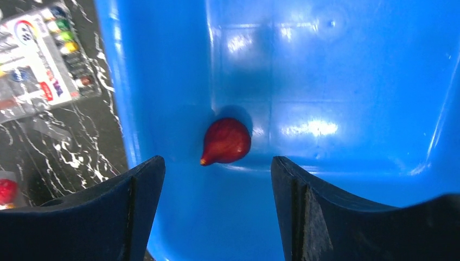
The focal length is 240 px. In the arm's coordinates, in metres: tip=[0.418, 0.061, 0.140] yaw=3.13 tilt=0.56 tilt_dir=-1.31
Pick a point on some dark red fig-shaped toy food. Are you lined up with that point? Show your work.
Dark red fig-shaped toy food: at (227, 138)
Where the gripper would land: (238, 112)
Gap right in the picture ≈ -0.005 m
Gap up in the picture ≈ -0.016 m
Picture right, in the arm's axes = (cos(yaw), sin(yaw)) = (cos(3.13), sin(3.13)) = (-1.000, 0.012)
Picture up, in the arm's axes = (-sin(yaw), cos(yaw)) = (-0.012, -1.000)
Move = gap right · picture right + gap up · picture up = -0.005 · (-1.000, 0.012) + (-0.016) · (-0.012, -1.000) = (0.005, 0.016) m
Target = tip + move = (0.418, 0.061) + (0.005, 0.016) = (0.423, 0.077) m
Length of the move = √(0.005² + 0.016²) = 0.017 m
Lined up (within 0.02 m)? 0.017 < 0.02, so yes
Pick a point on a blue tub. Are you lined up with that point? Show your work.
Blue tub: at (331, 72)
Where the gripper would land: (238, 112)
Gap right in the picture ≈ 0.093 m
Gap up in the picture ≈ 0.045 m
Picture right, in the arm's axes = (cos(yaw), sin(yaw)) = (cos(3.13), sin(3.13)) = (-1.000, 0.012)
Picture up, in the arm's axes = (-sin(yaw), cos(yaw)) = (-0.012, -1.000)
Move = gap right · picture right + gap up · picture up = 0.093 · (-1.000, 0.012) + 0.045 · (-0.012, -1.000) = (-0.094, -0.044) m
Target = tip + move = (0.418, 0.061) + (-0.094, -0.044) = (0.324, 0.017) m
Length of the move = √((-0.094)² + (-0.044)²) = 0.104 m
Lined up (within 0.02 m)? 0.104 ≥ 0.02, so no
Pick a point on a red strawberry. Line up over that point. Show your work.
Red strawberry: at (8, 186)
Where the gripper would land: (238, 112)
Gap right in the picture ≈ -0.330 m
Gap up in the picture ≈ -0.123 m
Picture right, in the arm's axes = (cos(yaw), sin(yaw)) = (cos(3.13), sin(3.13)) = (-1.000, 0.012)
Picture up, in the arm's axes = (-sin(yaw), cos(yaw)) = (-0.012, -1.000)
Move = gap right · picture right + gap up · picture up = -0.330 · (-1.000, 0.012) + (-0.123) · (-0.012, -1.000) = (0.331, 0.119) m
Target = tip + move = (0.418, 0.061) + (0.331, 0.119) = (0.749, 0.180) m
Length of the move = √(0.331² + 0.119²) = 0.352 m
Lined up before the move (within 0.02 m)? 0.352 ≥ 0.02, so no
